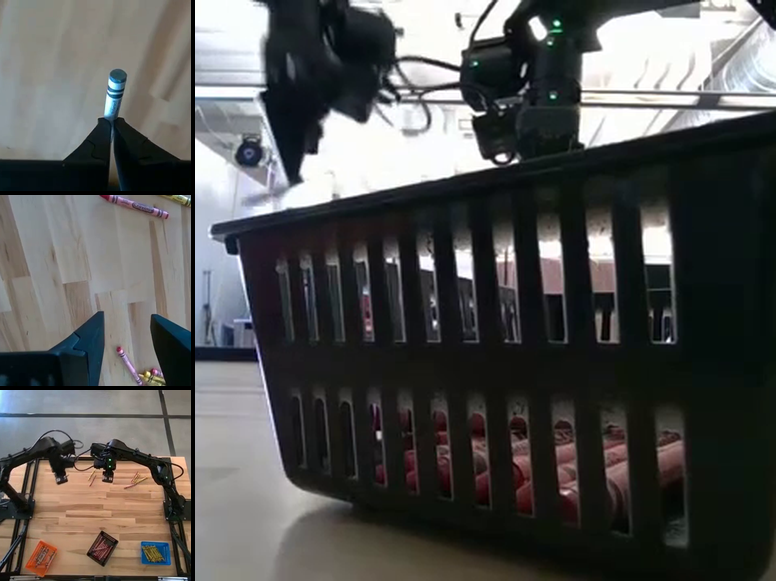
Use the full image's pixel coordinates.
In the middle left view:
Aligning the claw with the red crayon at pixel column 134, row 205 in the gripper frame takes 1.4 centimetres right and 8.1 centimetres up.
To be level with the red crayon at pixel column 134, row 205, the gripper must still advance 15.4 centimetres.
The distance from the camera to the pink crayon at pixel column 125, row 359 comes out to 29.0 centimetres.
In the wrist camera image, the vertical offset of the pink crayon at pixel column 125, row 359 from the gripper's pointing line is 15.5 centimetres down.
